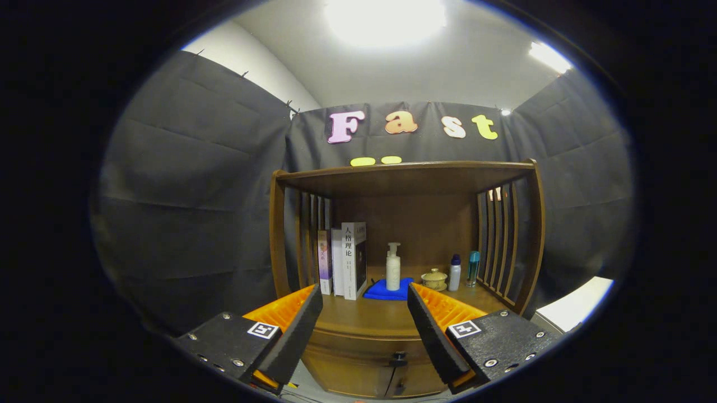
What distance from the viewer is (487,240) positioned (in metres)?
0.470

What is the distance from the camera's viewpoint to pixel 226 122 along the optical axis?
70.8 centimetres

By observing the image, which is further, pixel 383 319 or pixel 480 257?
pixel 480 257

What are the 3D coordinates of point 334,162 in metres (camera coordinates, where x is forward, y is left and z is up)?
(1.194, 0.194, 0.359)

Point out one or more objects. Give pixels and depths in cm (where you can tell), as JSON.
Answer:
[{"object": "small dark knob", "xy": [398, 356]}, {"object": "white pump bottle", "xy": [393, 268], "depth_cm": 52.0}, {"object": "small lidded cup", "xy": [434, 279], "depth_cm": 47.8}, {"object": "blue cloth", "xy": [383, 293], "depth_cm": 48.4}]

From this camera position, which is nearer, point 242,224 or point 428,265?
point 428,265

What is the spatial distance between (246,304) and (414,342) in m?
0.941

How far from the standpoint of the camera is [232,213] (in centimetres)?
77.5

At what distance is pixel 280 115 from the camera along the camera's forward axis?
1.168 metres

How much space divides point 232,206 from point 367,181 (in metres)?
0.790

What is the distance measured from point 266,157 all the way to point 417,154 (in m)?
0.978

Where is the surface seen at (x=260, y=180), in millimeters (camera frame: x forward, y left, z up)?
(962, 615, 194)

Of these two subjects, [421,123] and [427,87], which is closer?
[421,123]

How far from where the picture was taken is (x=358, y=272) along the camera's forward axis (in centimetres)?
51.6

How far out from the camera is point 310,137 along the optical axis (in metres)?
1.213

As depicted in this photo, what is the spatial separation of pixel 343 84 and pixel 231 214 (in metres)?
2.481

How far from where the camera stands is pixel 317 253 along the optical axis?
1.709 ft

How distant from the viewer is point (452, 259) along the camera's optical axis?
0.492 meters
